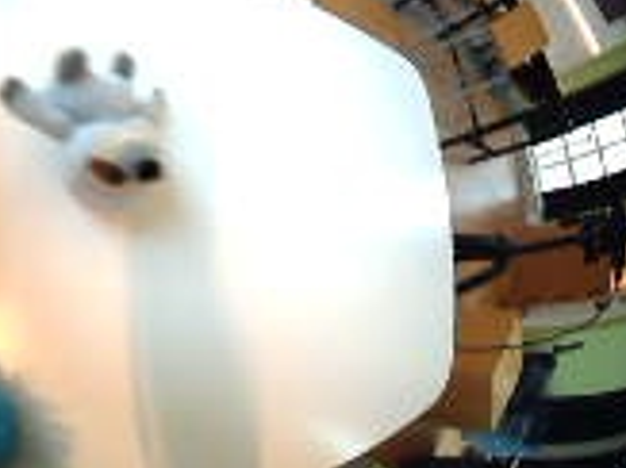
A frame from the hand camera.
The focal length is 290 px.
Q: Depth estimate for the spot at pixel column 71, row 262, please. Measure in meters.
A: 0.189 meters
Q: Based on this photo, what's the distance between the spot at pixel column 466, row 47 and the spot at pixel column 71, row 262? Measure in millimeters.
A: 4362 millimeters
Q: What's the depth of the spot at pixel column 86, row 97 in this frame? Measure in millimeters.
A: 149 millimeters
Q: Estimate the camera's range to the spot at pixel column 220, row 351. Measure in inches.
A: 11.0 inches
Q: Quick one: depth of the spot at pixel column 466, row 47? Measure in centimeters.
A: 312.7 centimeters
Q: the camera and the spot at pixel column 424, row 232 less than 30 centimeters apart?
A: No
